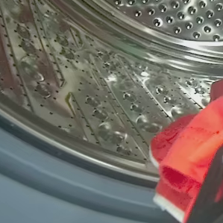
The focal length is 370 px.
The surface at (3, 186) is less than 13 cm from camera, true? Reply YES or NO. NO.
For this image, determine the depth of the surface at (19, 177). Approximately 21.7 cm.
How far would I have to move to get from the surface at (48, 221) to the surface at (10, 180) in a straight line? Approximately 3.0 cm.
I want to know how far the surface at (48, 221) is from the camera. Approximately 20.2 cm.
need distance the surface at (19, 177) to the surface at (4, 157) Approximately 1.5 cm.
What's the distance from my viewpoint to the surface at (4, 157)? Approximately 22.3 cm.
